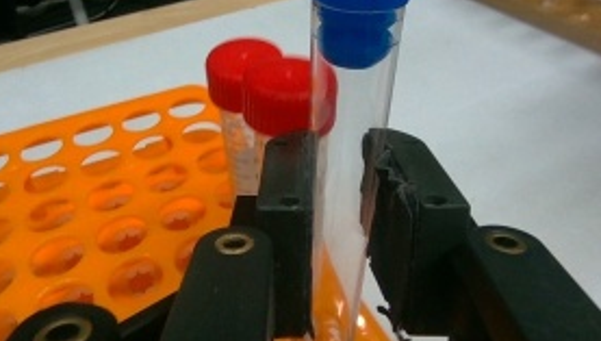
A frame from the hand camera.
Estimate how far from the lens point (x=441, y=64) is. Use cm. Return JSON. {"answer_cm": 35.6}
Tell me the distance from the viewpoint to point (x=411, y=68). Use cm. Return JSON. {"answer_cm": 35.0}
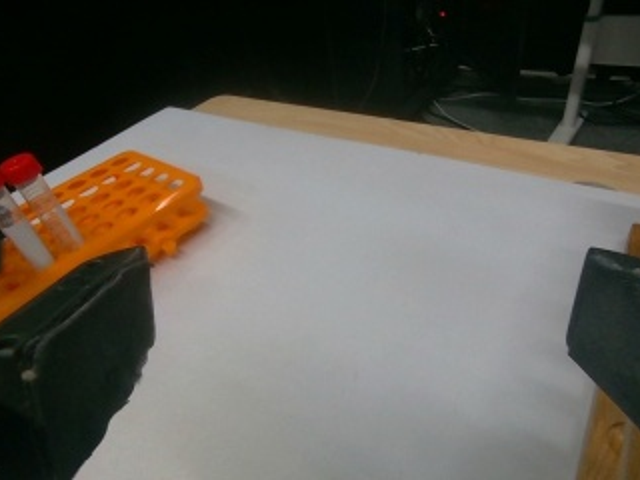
Estimate how far from the lens point (x=405, y=237) is. Use cm. Return JSON. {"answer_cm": 34.1}
Tell me the distance from the viewpoint to point (x=73, y=389). Use cm. Return JSON. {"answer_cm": 6.4}
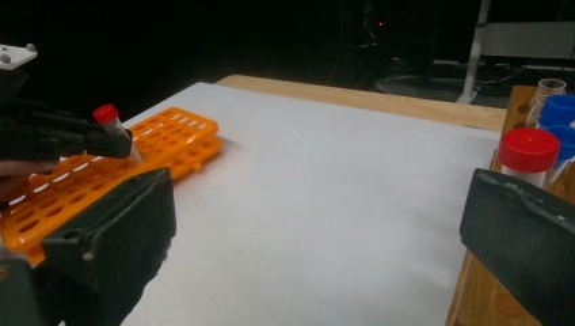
Estimate how far from the lens point (x=472, y=288) is. Use cm. Return JSON. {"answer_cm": 13.0}
Tell me the distance from the viewpoint to point (x=280, y=295). Use cm. Return JSON. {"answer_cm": 23.4}
